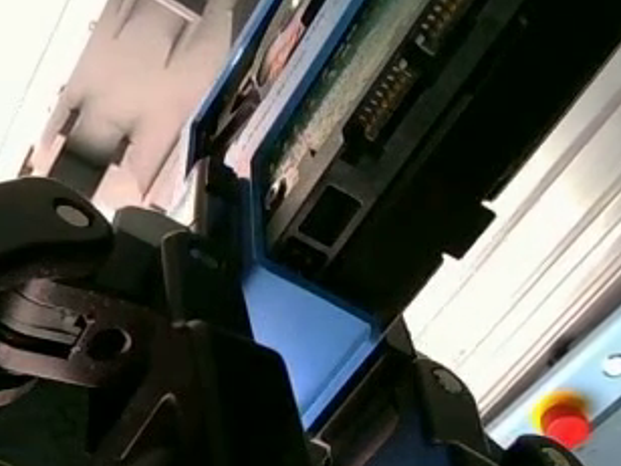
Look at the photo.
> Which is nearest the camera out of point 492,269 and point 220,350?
Point 220,350
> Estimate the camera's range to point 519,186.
20.1 in
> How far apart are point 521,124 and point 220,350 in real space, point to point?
2.4 in
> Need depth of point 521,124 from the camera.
5.0 in
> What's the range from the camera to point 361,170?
5.2 in
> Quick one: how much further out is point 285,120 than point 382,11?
0.8 in
